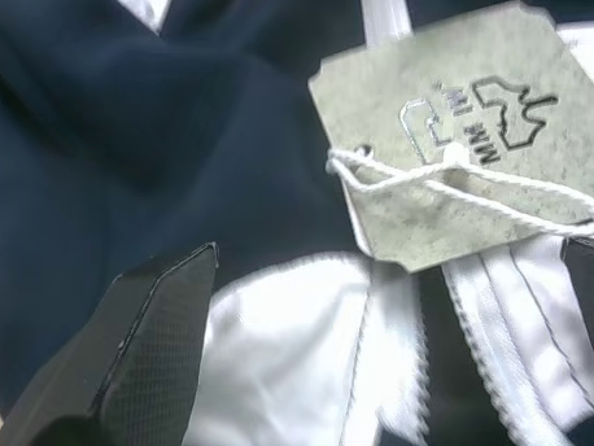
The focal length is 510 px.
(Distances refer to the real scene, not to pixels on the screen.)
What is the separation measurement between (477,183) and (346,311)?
4.3 centimetres

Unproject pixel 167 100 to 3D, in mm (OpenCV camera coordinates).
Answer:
(-33, -31, 132)

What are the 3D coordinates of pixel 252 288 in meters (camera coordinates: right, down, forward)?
(-0.009, 0.013, 0.105)

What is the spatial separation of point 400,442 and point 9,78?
0.130 meters

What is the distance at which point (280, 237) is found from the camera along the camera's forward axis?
0.375ft

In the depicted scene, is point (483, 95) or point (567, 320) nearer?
point (567, 320)

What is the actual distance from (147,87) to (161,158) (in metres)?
0.019

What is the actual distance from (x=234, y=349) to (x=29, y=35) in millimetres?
103

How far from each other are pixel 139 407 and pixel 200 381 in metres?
0.039

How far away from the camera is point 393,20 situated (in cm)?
15.4

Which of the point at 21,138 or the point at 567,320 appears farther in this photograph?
the point at 21,138

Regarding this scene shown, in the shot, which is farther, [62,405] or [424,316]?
[424,316]

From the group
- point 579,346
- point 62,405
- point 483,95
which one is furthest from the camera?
point 483,95

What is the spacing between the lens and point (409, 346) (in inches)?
3.97

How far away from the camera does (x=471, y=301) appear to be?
0.331 ft

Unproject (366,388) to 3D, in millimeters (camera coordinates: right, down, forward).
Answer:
(13, 31, 97)

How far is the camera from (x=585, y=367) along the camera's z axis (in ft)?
0.297

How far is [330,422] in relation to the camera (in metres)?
0.093

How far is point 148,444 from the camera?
2.68 inches

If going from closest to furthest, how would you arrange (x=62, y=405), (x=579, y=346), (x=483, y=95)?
1. (x=62, y=405)
2. (x=579, y=346)
3. (x=483, y=95)

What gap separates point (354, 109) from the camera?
0.428 ft

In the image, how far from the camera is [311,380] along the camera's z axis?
0.098 m

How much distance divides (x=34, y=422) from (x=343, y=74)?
0.109 m
